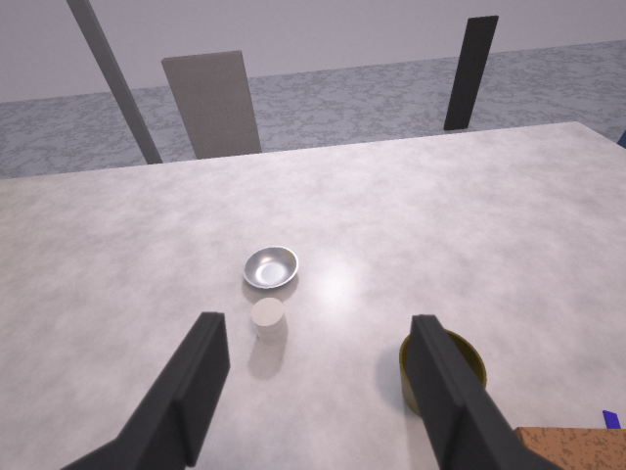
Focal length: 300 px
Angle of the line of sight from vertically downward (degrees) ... 47
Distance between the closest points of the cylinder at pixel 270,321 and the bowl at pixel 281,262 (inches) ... 1.6
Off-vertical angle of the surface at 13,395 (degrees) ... 90
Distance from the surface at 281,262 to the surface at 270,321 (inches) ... 6.1
